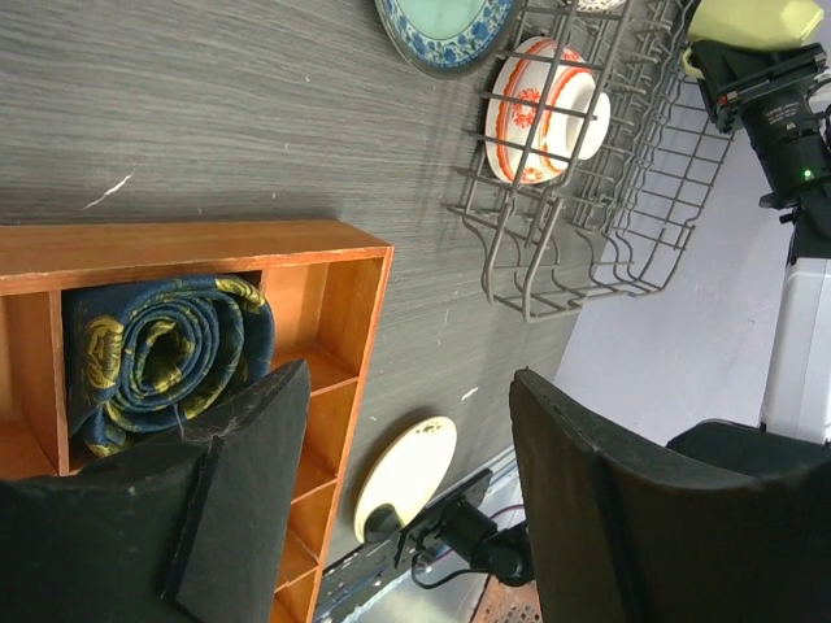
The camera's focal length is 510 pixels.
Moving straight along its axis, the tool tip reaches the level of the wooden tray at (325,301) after 138mm.
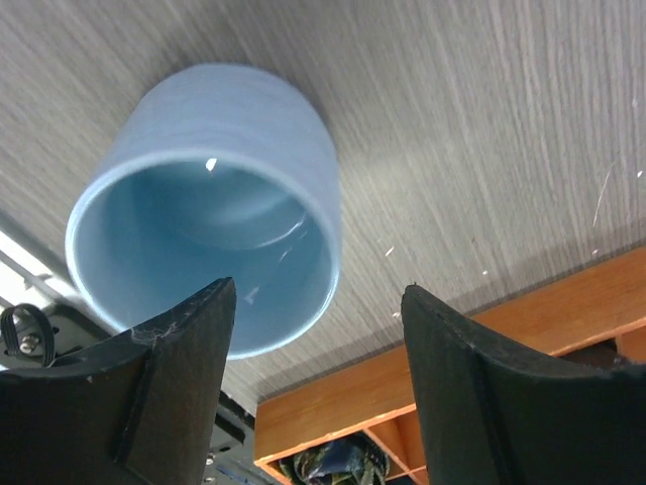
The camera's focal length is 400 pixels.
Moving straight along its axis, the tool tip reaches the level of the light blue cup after 72mm.
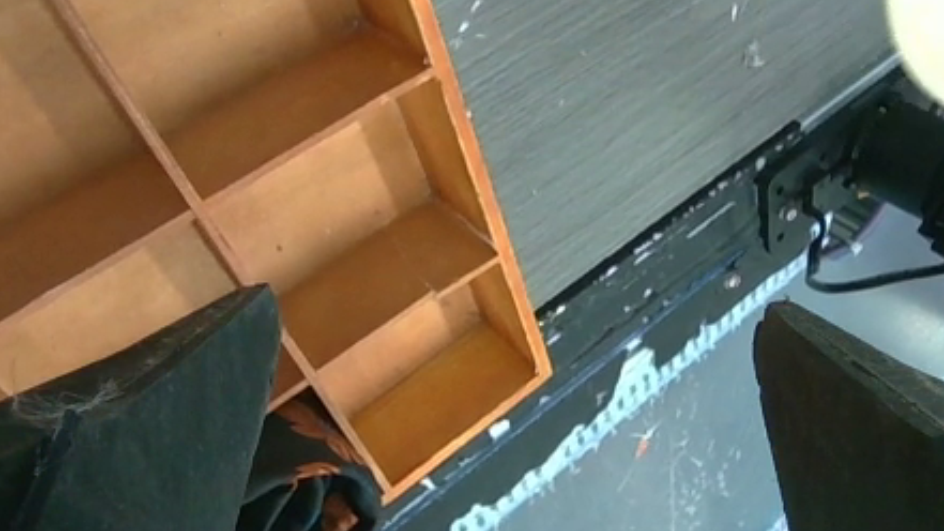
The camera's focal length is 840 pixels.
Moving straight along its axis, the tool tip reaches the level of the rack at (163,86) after 111mm.
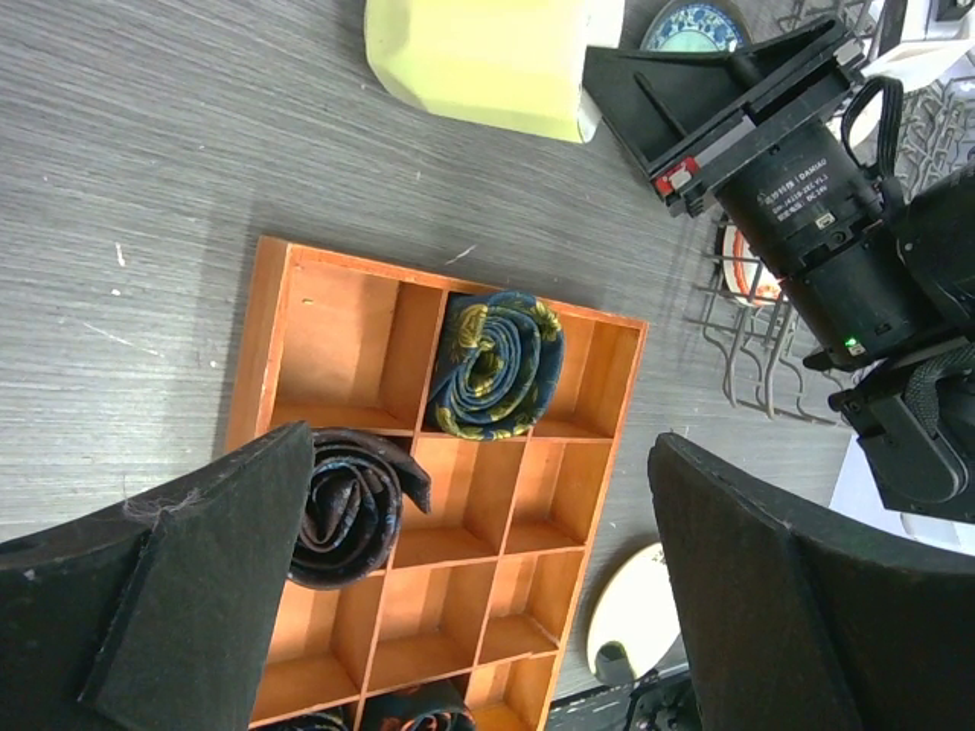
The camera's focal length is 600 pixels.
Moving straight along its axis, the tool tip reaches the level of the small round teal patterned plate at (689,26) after 391mm.
